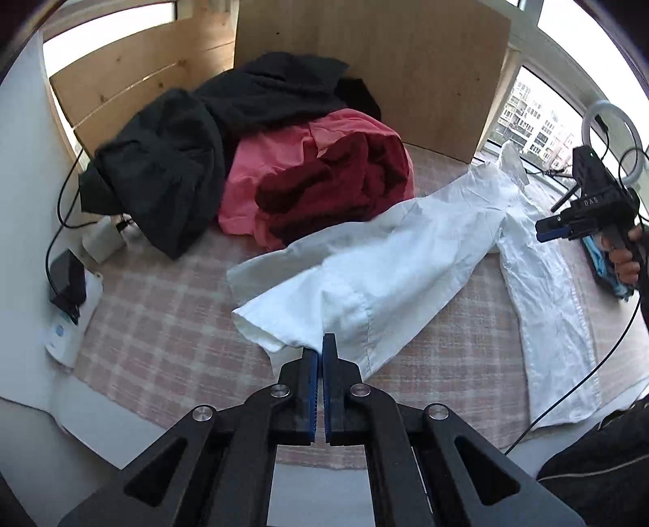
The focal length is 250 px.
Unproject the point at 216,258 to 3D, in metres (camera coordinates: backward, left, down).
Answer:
(-0.279, 0.124, -0.018)

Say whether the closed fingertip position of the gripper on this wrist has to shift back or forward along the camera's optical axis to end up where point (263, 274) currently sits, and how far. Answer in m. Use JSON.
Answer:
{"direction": "forward", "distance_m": 0.079}

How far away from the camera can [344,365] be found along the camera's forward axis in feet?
0.300

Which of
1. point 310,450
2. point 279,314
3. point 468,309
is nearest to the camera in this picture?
point 279,314

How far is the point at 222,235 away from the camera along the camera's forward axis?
29.7cm

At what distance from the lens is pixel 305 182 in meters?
0.238

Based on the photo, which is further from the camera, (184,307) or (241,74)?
(241,74)

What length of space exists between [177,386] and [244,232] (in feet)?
0.637

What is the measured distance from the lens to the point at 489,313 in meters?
0.283

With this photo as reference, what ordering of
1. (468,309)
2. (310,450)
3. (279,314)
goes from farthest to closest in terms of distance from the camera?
(468,309) > (310,450) > (279,314)

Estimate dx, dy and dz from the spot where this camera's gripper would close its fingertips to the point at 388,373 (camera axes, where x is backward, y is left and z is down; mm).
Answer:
(-105, -70, 68)

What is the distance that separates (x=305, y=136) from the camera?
306 millimetres

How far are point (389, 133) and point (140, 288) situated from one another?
1.222 ft

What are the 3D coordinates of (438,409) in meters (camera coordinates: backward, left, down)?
(-0.062, -0.036, 0.041)

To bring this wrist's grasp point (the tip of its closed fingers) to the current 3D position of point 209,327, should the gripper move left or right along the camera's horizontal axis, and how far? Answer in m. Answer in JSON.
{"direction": "left", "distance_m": 0.116}

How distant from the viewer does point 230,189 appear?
284 mm

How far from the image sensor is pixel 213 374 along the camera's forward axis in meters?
0.214

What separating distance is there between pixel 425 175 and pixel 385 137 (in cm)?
19.7

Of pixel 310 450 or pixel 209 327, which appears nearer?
pixel 310 450

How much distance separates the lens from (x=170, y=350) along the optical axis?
0.219 metres

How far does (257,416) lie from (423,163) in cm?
51.2

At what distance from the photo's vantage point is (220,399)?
0.204 m

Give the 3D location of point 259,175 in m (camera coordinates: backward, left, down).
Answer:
(-0.287, 0.077, -0.123)

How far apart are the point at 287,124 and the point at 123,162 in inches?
9.16

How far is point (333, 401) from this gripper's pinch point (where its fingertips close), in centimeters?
5.7

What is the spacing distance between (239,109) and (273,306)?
0.311 metres

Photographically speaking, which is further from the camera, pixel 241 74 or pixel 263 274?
pixel 241 74
